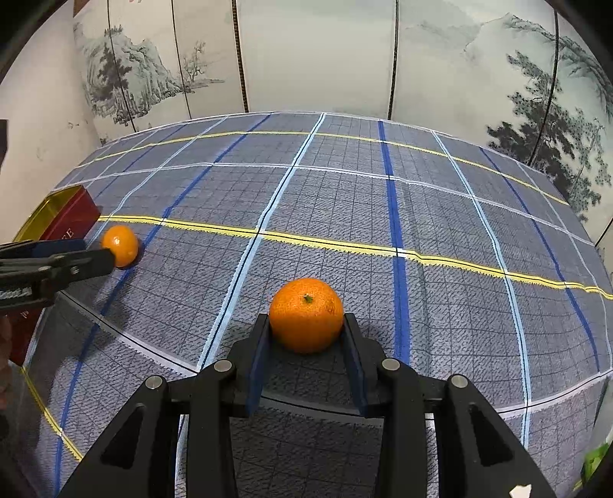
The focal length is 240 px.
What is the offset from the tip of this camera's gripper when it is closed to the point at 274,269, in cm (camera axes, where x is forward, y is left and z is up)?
(2.5, 2.1, 3.0)

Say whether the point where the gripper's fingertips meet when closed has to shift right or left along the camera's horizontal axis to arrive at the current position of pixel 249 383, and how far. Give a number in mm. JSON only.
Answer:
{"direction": "left", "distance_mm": 20}

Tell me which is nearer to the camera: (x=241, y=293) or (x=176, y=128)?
(x=241, y=293)

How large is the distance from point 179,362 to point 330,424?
0.090 m

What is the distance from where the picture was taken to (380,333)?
123mm

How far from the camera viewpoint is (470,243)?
0.164 meters

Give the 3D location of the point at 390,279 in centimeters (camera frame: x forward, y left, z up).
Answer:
(14.5, -5.6, -1.2)

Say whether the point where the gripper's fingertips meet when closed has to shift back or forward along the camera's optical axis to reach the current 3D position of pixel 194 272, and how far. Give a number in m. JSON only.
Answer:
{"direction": "forward", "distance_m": 0.025}

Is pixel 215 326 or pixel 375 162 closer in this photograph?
pixel 215 326

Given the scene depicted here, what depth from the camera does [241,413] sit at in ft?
0.203

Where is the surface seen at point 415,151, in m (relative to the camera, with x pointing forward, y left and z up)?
(0.275, -0.153, 0.151)

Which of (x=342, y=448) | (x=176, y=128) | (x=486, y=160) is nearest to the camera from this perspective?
(x=342, y=448)

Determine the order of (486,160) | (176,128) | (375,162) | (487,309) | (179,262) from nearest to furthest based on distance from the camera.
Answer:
(487,309)
(179,262)
(375,162)
(486,160)
(176,128)

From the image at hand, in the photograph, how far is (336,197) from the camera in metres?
0.202

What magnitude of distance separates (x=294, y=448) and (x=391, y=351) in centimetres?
7.1

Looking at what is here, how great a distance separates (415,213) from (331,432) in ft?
0.581

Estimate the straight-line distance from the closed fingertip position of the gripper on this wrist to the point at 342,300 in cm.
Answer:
2.6

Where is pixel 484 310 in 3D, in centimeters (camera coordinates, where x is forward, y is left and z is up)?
(12.4, -12.3, -3.5)

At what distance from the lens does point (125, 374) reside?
0.340ft

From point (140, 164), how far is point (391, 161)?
0.388 meters

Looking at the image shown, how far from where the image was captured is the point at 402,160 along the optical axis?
0.832ft

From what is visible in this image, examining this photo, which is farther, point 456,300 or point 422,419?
point 456,300

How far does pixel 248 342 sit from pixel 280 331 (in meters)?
0.019

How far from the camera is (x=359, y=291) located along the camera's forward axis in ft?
0.461

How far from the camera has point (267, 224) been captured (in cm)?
18.2

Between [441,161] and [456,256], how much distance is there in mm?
183

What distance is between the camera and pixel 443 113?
1.687ft
